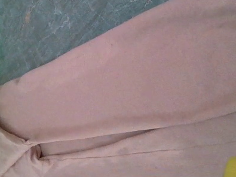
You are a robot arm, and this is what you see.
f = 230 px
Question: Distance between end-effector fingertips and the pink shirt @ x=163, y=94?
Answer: approximately 134 millimetres

